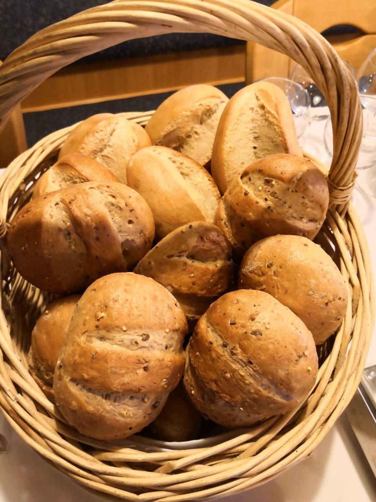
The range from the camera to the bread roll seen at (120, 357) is 15.3 inches.
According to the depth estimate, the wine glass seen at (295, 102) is 26.2 inches from the camera.
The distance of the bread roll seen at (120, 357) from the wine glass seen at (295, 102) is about 15.4 inches.
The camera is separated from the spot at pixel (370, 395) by 17.6 inches.
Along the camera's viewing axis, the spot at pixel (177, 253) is 17.6 inches out.
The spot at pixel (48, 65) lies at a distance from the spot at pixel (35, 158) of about 6.1 inches.
